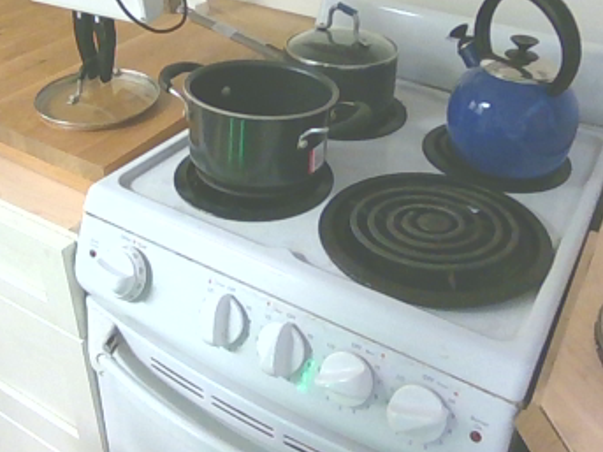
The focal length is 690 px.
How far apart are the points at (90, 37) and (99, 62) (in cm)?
3.5
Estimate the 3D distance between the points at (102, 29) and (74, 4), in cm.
4.7
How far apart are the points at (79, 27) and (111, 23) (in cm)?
4.6
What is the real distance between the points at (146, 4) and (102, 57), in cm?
11.9
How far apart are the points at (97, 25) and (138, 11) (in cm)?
8.1
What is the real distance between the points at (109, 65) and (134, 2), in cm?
13.0
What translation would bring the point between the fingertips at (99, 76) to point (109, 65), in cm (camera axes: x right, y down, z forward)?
1.6, -1.4, -0.7
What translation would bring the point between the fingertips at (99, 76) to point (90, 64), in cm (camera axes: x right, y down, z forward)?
-0.8, -1.6, -1.5
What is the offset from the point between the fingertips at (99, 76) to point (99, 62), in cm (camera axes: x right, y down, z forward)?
0.7, -1.7, -2.5
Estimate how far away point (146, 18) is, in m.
0.85
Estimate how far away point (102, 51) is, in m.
0.92
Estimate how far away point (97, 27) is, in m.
0.90
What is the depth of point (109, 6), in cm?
87.1
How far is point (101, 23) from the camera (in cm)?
89.9
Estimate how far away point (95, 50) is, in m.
0.92
